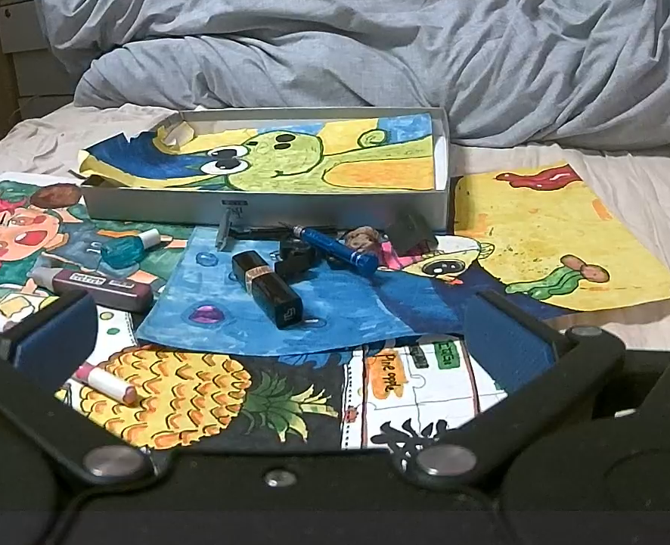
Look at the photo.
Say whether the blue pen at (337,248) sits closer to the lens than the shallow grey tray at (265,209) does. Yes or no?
yes
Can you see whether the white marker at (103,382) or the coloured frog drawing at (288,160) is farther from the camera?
the coloured frog drawing
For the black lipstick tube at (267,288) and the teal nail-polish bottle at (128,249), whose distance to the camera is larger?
the teal nail-polish bottle
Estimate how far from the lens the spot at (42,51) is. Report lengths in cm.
~123.6 centimeters
